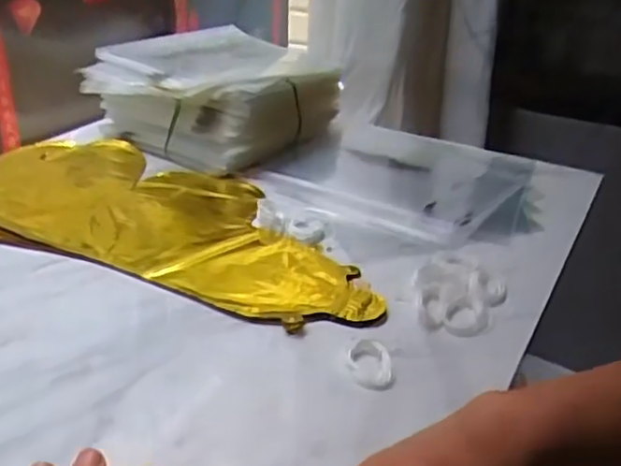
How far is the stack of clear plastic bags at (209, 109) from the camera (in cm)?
81.2
